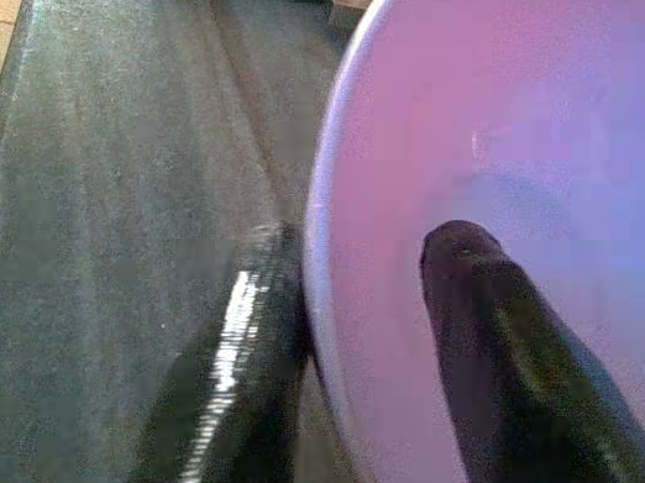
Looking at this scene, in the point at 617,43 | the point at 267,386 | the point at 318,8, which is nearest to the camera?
the point at 267,386

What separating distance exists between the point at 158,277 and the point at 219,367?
2.65 inches

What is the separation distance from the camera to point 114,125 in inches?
5.78

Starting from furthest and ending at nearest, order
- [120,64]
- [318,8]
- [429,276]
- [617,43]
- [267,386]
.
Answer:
[318,8]
[120,64]
[617,43]
[429,276]
[267,386]

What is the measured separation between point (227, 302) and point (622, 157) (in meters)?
0.13

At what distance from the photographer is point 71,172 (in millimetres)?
133

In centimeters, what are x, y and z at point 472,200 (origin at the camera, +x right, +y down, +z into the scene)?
(4.0, -1.1, 13.3)

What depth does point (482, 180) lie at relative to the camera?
13.4 cm

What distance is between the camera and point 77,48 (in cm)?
16.2

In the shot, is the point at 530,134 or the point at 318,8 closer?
the point at 530,134

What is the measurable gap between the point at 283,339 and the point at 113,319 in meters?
0.06

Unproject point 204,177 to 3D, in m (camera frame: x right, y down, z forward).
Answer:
(-0.034, -0.019, 0.145)

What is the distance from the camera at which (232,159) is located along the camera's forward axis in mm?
152

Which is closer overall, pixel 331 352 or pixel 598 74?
pixel 331 352

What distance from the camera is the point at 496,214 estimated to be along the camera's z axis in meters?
0.14

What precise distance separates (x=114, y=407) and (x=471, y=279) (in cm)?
7.5

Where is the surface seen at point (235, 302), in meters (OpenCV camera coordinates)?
(-0.012, 0.008, 0.070)

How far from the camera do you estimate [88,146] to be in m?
0.14

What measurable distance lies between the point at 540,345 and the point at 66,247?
106mm

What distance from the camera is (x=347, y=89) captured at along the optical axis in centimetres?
8.0

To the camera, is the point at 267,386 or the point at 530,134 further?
the point at 530,134

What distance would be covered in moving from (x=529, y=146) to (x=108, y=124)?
0.12 m

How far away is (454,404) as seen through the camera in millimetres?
79
